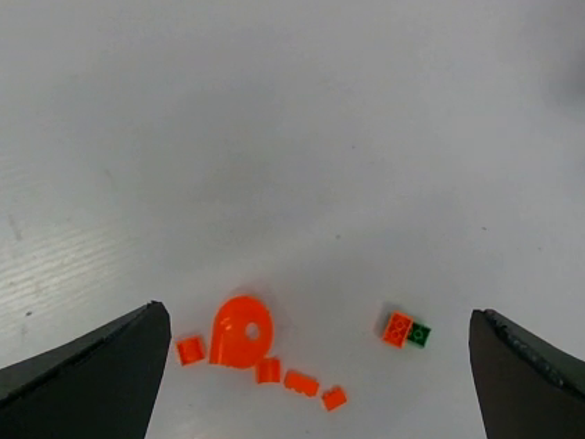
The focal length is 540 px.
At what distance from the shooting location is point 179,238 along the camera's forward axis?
0.374m

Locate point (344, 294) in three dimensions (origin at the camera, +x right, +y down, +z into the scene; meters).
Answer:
(0.039, 0.056, 0.399)

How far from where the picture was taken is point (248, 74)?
15.85 inches

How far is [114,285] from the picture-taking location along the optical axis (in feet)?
1.181

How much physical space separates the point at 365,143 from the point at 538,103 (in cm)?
17.4

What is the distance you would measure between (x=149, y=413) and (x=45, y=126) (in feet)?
0.917

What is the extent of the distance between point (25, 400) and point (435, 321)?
0.368 meters

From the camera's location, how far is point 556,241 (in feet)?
1.494

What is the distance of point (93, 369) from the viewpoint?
0.352ft

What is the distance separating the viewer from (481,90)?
45.4 centimetres

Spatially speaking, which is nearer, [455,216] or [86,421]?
[86,421]

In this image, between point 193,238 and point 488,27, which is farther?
point 488,27

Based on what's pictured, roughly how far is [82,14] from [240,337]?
239 millimetres

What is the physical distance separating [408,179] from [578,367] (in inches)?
13.30

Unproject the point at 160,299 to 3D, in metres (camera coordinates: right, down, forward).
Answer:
(-0.087, 0.054, 0.366)

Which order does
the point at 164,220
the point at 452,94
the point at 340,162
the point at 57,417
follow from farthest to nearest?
the point at 452,94 → the point at 340,162 → the point at 164,220 → the point at 57,417

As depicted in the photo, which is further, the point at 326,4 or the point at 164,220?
the point at 326,4

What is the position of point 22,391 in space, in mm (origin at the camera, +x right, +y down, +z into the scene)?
(-43, 27, 88)

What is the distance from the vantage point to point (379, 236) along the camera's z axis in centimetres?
41.3

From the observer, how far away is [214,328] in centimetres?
37.0

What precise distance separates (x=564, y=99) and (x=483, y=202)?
135 millimetres

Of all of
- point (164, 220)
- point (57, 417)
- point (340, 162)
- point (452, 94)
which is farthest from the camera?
point (452, 94)

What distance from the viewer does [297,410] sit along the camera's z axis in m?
0.379
